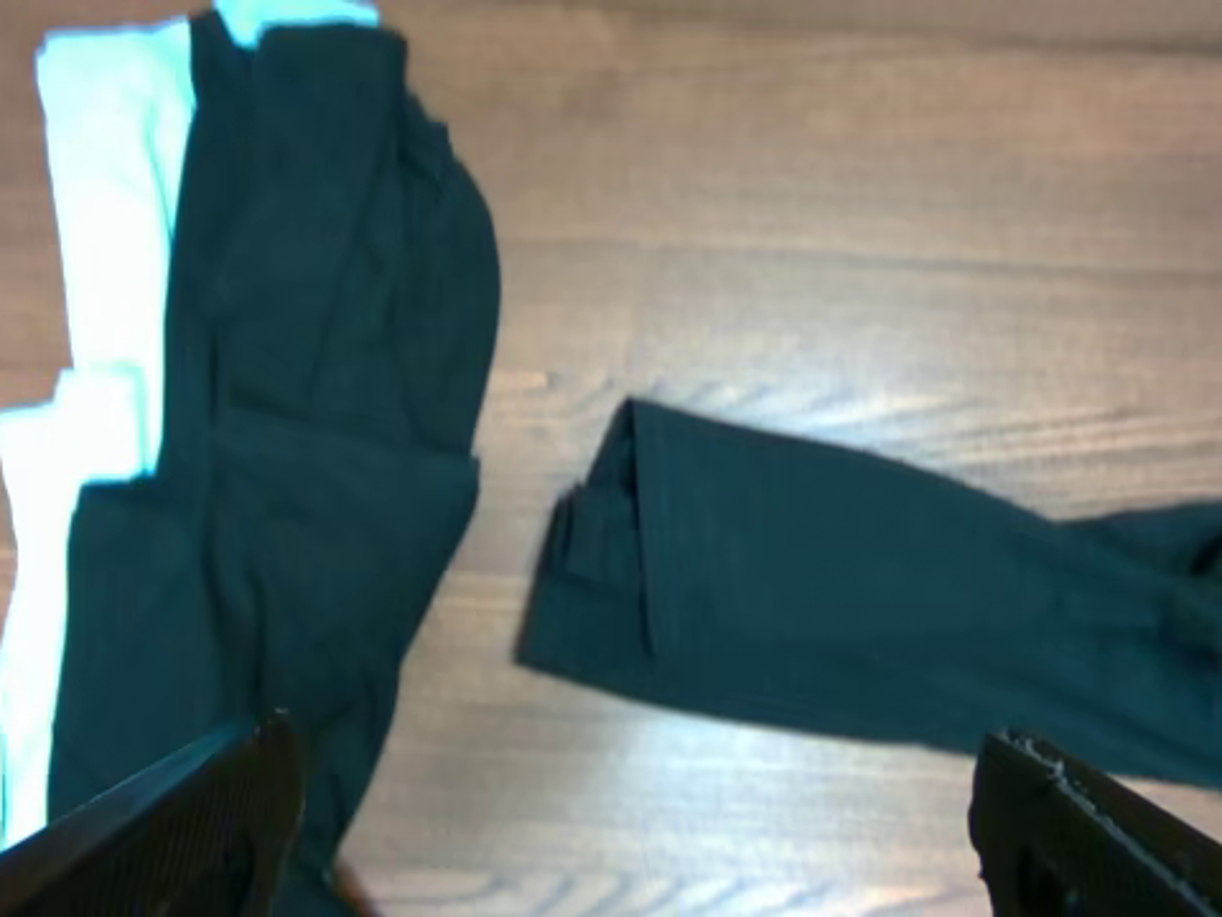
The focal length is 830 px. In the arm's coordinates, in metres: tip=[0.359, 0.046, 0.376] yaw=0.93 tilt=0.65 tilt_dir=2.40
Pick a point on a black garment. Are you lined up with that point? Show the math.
Black garment: pixel (258, 561)
Going straight down, the gripper lands at: (589, 645)
Offset right in the image: about -0.180 m
Offset up in the image: about 0.043 m
Image right, in the arm's axes = (cos(yaw), sin(yaw)) = (cos(0.93), sin(0.93)) = (0.598, 0.802)
Image up, in the arm's axes = (-sin(yaw), cos(yaw)) = (-0.802, 0.598)
Move = offset right * image right + offset up * image up = -0.180 * (0.598, 0.802) + 0.043 * (-0.802, 0.598) = (-0.142, -0.119) m
New position = tip + move = (0.359, 0.046) + (-0.142, -0.119) = (0.217, -0.073) m
Distance to move = sqrt((-0.142)^2 + (-0.119)^2) = 0.185 m
Lined up (within 0.02 m)? 0.185 >= 0.02, so no
